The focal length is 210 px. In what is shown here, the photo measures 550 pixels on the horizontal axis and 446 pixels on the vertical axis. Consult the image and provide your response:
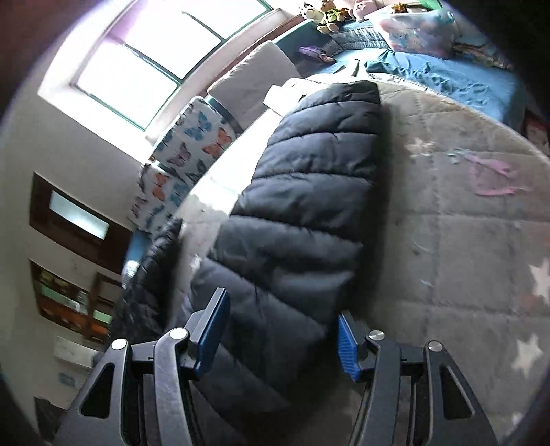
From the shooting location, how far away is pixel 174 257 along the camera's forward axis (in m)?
0.292

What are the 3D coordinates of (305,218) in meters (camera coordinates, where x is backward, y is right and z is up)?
(-0.121, 0.017, 0.010)

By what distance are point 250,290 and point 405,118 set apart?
21.5cm

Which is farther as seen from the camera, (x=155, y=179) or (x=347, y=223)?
(x=155, y=179)

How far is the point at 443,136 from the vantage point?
0.418 feet

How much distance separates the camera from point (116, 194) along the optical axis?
55.53 inches

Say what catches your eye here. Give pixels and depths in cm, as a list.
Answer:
- jacket (303, 213): 12.2 cm

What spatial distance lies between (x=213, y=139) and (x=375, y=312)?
4.500 ft

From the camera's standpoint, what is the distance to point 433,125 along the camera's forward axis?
138 mm

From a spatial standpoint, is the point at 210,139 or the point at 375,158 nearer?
the point at 375,158

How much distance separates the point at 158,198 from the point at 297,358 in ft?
5.231

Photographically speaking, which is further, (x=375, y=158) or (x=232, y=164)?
(x=232, y=164)

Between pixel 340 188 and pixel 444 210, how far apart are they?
77 millimetres

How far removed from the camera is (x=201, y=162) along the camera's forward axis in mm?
1288

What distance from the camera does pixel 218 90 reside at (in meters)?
1.062

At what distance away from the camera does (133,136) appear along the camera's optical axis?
4.765 feet

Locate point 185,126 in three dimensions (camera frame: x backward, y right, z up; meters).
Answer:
(-1.154, -0.594, 0.722)

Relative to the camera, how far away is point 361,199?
112 mm
